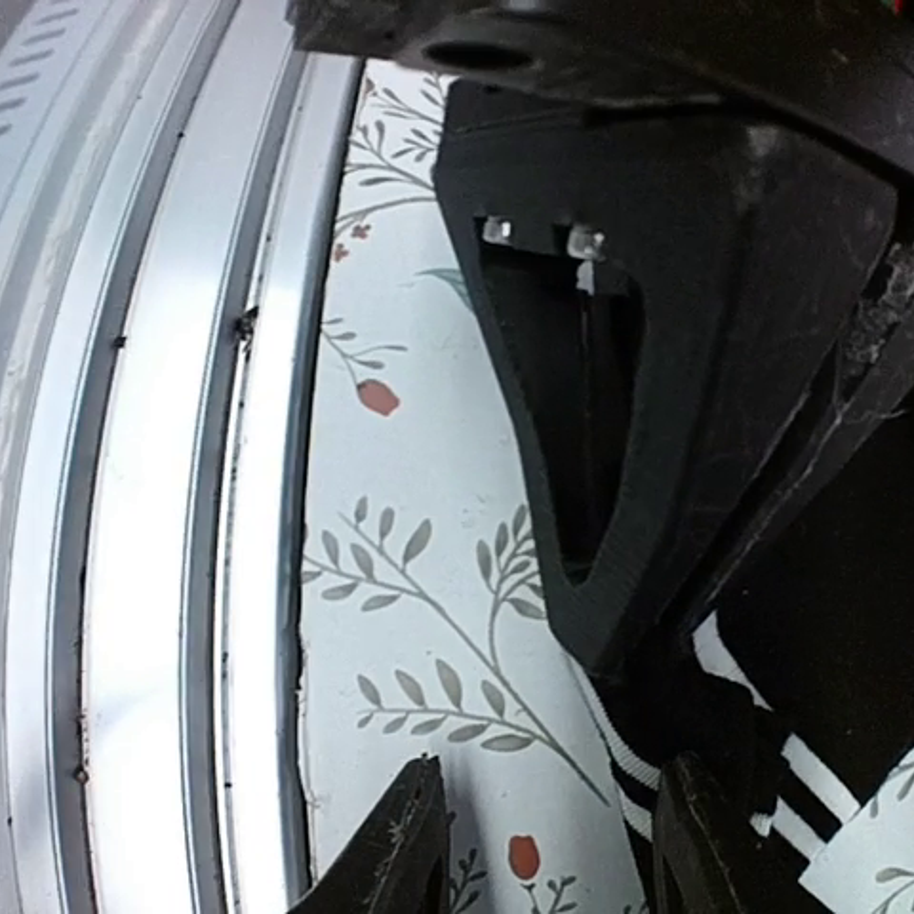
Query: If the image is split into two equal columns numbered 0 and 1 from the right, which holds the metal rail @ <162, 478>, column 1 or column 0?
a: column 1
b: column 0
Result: a
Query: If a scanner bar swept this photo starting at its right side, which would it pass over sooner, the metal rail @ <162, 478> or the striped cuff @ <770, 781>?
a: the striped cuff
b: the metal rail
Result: a
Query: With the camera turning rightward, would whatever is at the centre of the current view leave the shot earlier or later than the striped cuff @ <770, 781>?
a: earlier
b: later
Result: a
